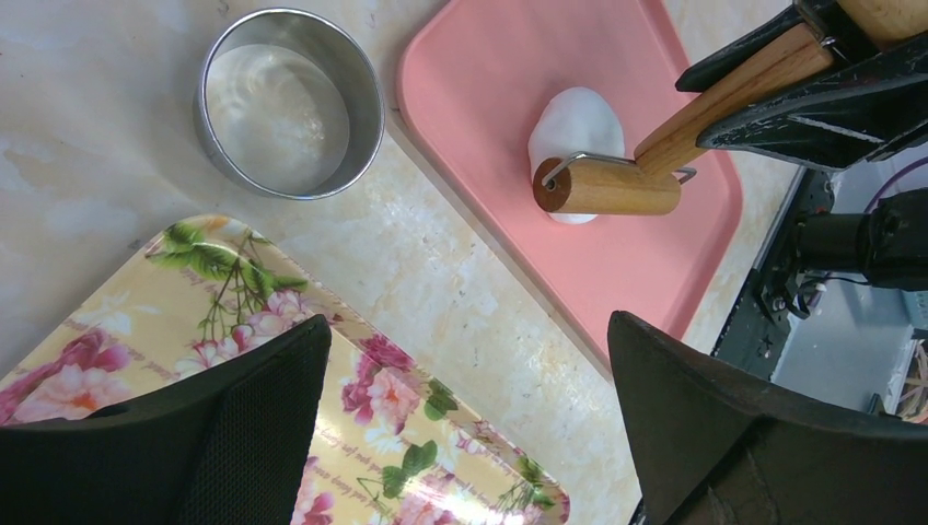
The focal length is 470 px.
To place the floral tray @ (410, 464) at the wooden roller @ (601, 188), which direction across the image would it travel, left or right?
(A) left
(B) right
B
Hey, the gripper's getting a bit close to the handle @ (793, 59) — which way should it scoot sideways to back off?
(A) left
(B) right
A
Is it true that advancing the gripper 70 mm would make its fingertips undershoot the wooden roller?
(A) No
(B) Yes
B
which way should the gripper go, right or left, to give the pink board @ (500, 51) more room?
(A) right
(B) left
B
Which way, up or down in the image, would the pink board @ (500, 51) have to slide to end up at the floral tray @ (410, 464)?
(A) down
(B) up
A
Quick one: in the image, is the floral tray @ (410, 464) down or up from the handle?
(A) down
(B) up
A
